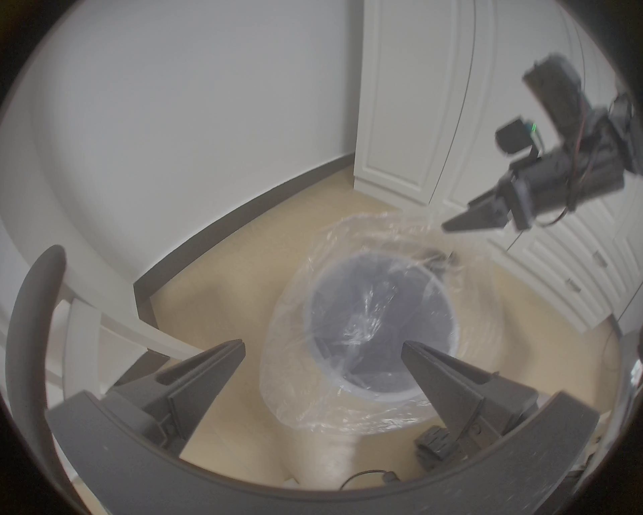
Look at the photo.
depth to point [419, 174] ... 0.613 metres
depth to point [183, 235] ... 0.522 metres
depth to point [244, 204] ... 0.671 metres
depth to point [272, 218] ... 0.749 metres
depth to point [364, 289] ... 0.342 metres
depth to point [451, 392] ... 0.045 metres
